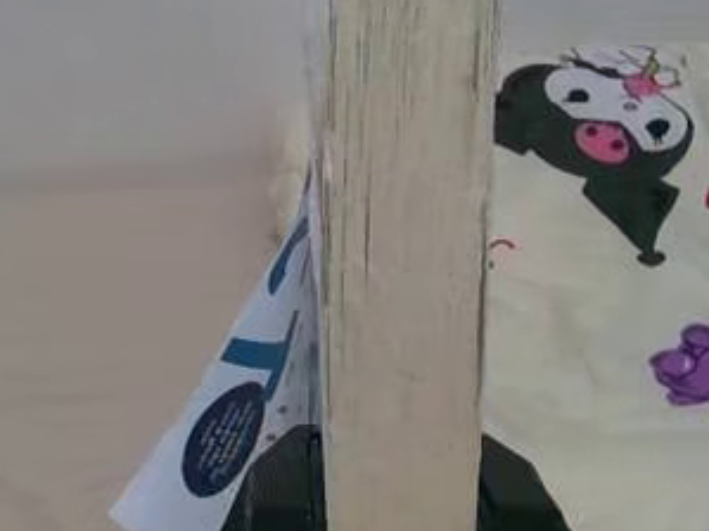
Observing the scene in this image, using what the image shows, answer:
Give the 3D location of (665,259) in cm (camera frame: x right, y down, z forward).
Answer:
(21.3, -0.3, 67.8)

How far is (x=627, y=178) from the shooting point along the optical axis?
74.1 cm

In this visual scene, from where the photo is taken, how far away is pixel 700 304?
634mm

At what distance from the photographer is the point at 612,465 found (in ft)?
1.47

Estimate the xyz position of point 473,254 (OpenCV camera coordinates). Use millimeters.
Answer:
(9, -1, 72)

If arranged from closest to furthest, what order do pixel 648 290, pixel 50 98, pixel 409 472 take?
pixel 409 472 → pixel 648 290 → pixel 50 98

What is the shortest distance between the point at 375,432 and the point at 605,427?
496 millimetres

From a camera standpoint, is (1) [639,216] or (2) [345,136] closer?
(2) [345,136]

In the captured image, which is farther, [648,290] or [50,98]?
[50,98]

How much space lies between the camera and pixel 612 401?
1.832 feet

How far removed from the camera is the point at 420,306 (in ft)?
0.23

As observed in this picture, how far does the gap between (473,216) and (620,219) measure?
66.6cm

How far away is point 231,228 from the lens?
32.17 inches

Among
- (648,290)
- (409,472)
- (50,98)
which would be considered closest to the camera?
(409,472)

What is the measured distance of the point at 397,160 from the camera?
0.240ft

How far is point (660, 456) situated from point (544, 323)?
0.576 ft

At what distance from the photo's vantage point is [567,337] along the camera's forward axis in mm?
608

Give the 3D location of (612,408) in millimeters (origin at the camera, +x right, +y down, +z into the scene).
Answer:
(147, 82, 554)

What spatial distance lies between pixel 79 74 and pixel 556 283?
0.46 m

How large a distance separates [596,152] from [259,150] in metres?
0.31

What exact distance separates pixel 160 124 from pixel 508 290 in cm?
39.1

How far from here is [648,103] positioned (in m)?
0.80
